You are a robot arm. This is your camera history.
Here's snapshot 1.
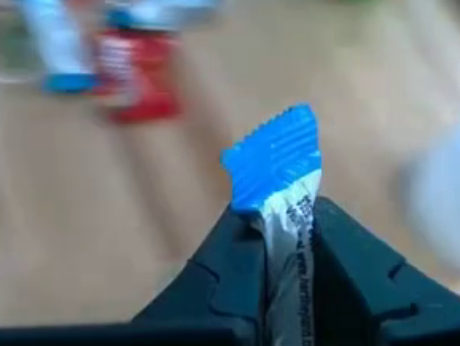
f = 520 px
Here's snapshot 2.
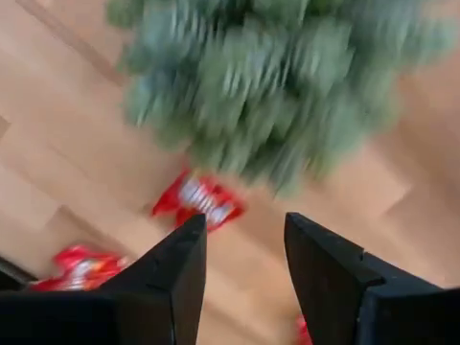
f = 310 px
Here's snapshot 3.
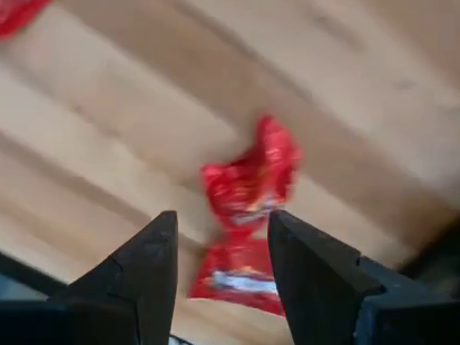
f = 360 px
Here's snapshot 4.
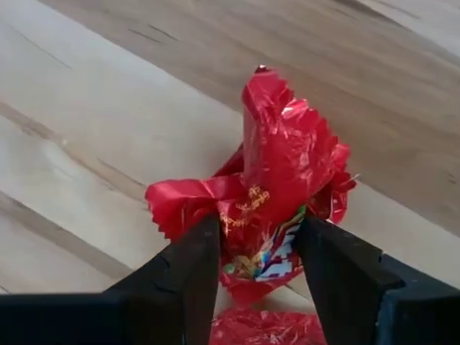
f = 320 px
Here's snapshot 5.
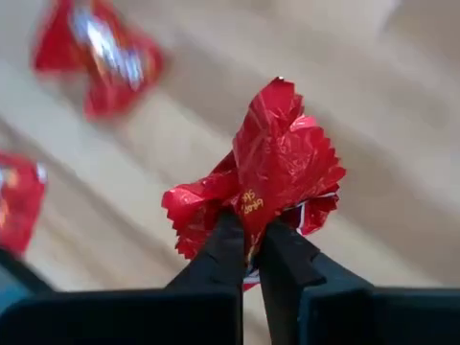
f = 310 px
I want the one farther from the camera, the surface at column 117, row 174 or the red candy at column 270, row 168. I think the surface at column 117, row 174.
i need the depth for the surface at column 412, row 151 Close to 17.2 centimeters.
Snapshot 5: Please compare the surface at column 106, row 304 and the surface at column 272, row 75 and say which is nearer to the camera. Looks like the surface at column 106, row 304.
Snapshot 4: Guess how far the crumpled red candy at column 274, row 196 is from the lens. Around 9.0 centimeters.
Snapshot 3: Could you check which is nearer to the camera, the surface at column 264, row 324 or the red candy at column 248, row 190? The red candy at column 248, row 190 is closer to the camera.
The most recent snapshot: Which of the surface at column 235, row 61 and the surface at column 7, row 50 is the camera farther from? The surface at column 7, row 50 is more distant.
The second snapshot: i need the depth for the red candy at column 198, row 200 24.9 centimeters.
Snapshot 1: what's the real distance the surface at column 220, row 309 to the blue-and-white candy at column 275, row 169 About 3.7 centimeters, straight-line.
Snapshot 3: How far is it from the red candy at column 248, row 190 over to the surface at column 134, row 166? Close to 7.8 centimeters.
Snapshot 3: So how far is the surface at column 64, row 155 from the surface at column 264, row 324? Roughly 21.8 centimeters in a straight line.
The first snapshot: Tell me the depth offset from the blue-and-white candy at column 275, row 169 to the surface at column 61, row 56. The surface at column 61, row 56 sits 28.4 centimeters further back.
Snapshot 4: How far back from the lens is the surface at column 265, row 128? 8.5 centimeters.
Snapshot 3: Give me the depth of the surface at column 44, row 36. The surface at column 44, row 36 sits about 19.5 centimeters away.
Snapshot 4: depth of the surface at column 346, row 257 Its depth is about 7.3 centimeters.
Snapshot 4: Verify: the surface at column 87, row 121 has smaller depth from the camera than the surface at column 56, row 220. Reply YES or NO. YES
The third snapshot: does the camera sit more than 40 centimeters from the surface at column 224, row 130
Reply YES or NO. NO
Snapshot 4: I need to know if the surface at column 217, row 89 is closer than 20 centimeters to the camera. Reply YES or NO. YES
